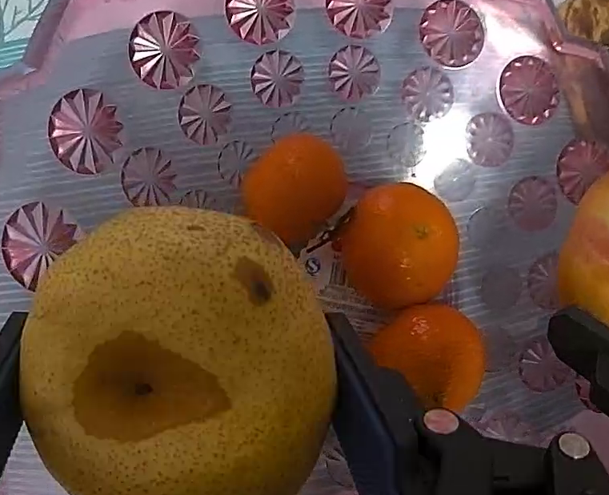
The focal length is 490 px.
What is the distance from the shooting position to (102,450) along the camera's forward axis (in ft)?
0.245

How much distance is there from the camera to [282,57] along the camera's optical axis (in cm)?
19.0

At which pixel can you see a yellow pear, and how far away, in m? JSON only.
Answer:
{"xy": [178, 375], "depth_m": 0.080}

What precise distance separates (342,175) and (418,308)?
5.5cm

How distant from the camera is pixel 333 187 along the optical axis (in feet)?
0.573

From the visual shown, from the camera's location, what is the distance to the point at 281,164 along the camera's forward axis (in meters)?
0.167

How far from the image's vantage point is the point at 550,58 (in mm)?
186

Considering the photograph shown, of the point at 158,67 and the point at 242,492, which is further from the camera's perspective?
the point at 158,67

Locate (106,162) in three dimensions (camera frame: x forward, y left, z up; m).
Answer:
(0.158, 0.068, 0.029)

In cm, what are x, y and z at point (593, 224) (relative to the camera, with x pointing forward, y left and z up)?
(13.9, -9.5, 0.4)

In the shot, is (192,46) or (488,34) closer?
(192,46)

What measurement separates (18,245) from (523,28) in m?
0.214

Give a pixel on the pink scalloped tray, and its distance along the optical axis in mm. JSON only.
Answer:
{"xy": [30, 102], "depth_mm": 134}

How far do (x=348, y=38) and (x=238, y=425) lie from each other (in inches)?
6.59

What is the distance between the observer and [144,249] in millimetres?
82

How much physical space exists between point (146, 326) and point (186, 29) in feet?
0.428

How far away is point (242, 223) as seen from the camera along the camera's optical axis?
0.094 meters

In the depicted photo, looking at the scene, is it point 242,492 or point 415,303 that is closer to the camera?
point 242,492

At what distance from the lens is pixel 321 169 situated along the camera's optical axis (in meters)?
0.171
